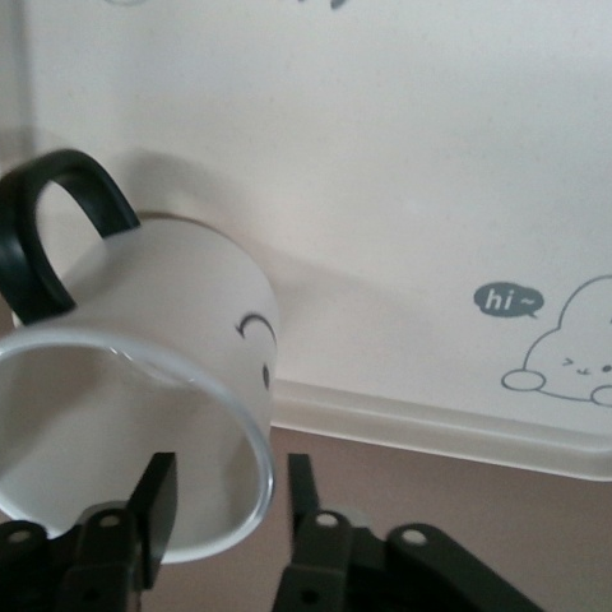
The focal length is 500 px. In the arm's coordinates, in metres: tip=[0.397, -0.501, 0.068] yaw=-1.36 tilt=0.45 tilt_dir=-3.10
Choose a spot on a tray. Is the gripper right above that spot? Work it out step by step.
Tray: pixel (384, 153)
Where the gripper would land: (229, 498)
Error right in the picture ≈ 0.050 m
Error up in the picture ≈ 0.096 m
Picture right, in the arm's axes = (cos(yaw), sin(yaw)) = (cos(-1.36), sin(-1.36)) = (0.209, -0.978)
Picture up, in the arm's axes = (-sin(yaw), cos(yaw)) = (0.978, 0.209)
Move = error right × picture right + error up × picture up = 0.050 × (0.209, -0.978) + 0.096 × (0.978, 0.209) = (0.104, -0.029) m
Target = tip + move = (0.397, -0.501) + (0.104, -0.029) = (0.501, -0.530) m
Distance to move = √(0.104² + (-0.029)²) = 0.108 m
Lined up (within 0.02 m)? 0.108 ≥ 0.02, so no
